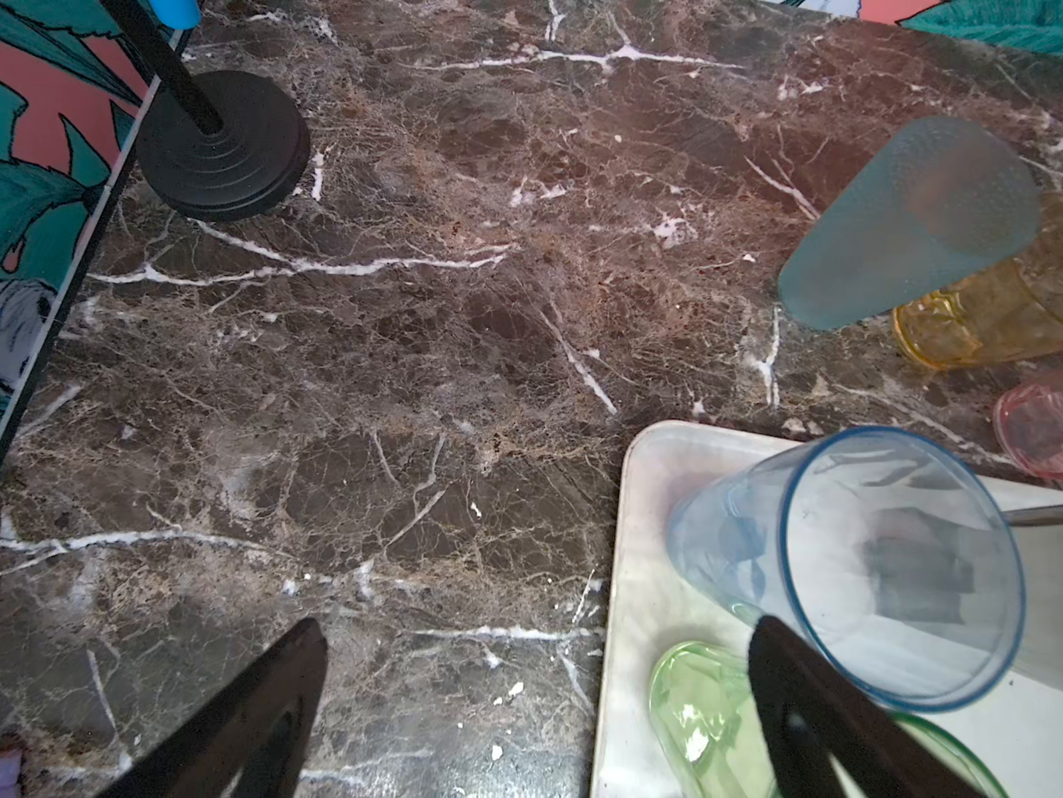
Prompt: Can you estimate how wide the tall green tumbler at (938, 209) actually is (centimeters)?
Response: around 7.2 cm

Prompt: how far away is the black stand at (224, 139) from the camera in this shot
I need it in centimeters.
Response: around 31.1 cm

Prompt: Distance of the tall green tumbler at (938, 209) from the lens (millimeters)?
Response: around 219 mm

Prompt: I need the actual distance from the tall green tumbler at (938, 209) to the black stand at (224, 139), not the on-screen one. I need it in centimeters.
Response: around 43.1 cm

